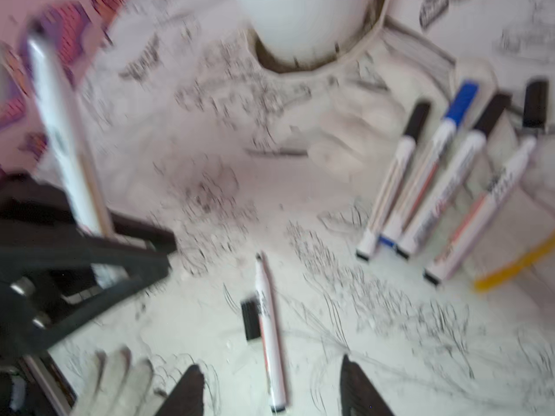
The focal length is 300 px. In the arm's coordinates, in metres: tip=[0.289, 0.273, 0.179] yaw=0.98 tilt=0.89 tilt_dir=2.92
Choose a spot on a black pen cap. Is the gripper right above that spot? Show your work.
Black pen cap: pixel (536, 101)
Where the gripper would land: (356, 352)
Error right in the image ~ 0.150 m
Error up in the image ~ 0.169 m
Image right, in the arm's axes = (cos(yaw), sin(yaw)) = (cos(0.98), sin(0.98)) = (0.557, 0.830)
Image up, in the arm's axes = (-sin(yaw), cos(yaw)) = (-0.830, 0.557)
Move = error right * image right + error up * image up = 0.150 * (0.557, 0.830) + 0.169 * (-0.830, 0.557) = (-0.057, 0.219) m
New position = tip + move = (0.289, 0.273) + (-0.057, 0.219) = (0.232, 0.492) m
Length of the move = sqrt((-0.057)**2 + 0.219**2) = 0.226 m
Lined up (within 0.02 m)? 0.226 >= 0.02, so no
